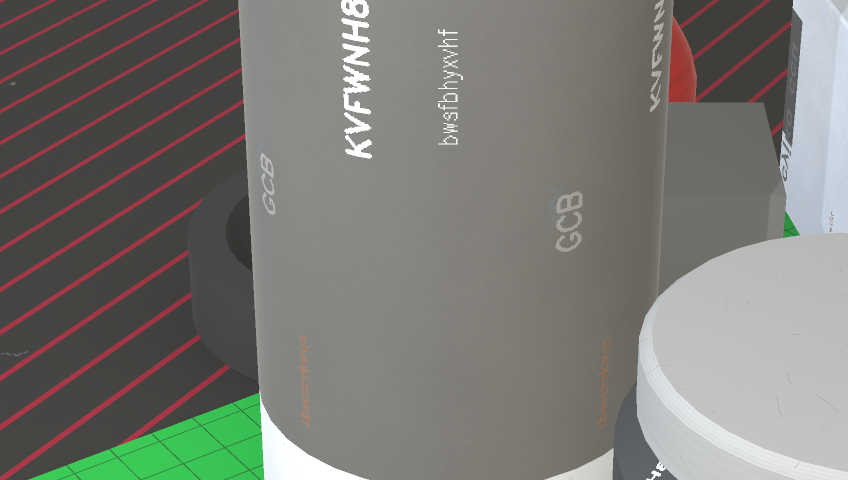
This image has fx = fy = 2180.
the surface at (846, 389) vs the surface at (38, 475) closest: The surface at (846, 389)
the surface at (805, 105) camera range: 609 millimetres
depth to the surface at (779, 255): 375 millimetres
